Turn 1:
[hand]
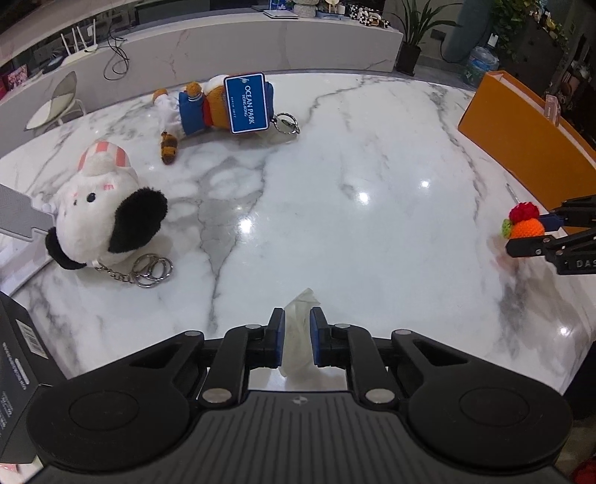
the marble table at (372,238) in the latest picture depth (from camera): 234 millimetres
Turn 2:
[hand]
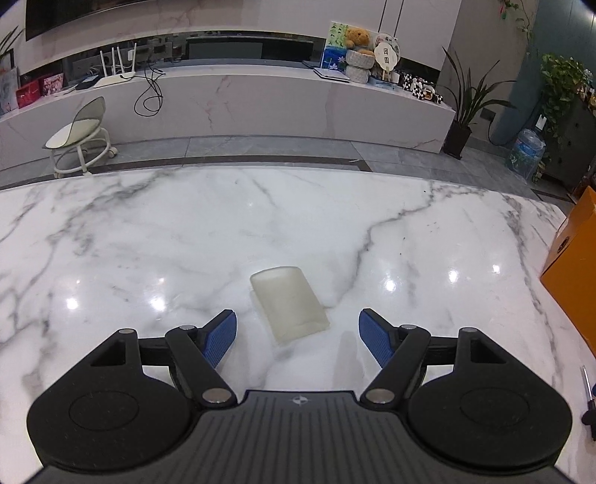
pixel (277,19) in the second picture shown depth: 1005 millimetres
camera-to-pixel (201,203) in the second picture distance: 241 millimetres
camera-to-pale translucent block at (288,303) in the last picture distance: 185 millimetres
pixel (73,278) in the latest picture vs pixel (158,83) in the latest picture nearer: pixel (73,278) in the latest picture
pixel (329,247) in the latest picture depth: 228 millimetres
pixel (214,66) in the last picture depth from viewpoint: 1072 millimetres
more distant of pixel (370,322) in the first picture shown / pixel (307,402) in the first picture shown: pixel (370,322) in the first picture shown
